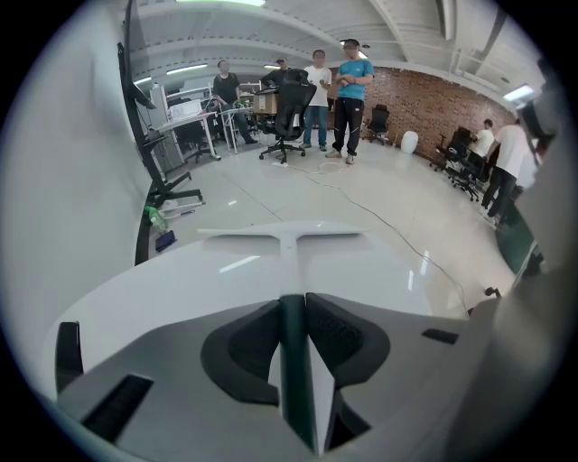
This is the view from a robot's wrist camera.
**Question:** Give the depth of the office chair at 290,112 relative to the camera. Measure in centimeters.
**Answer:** 129 cm

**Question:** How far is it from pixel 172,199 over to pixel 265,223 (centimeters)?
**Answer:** 98 cm

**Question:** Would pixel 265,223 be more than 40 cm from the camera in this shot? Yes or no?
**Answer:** yes

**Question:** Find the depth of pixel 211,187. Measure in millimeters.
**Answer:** 1276 mm

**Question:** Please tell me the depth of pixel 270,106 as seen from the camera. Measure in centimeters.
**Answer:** 118 cm

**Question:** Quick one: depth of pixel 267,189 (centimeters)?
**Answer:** 117 cm

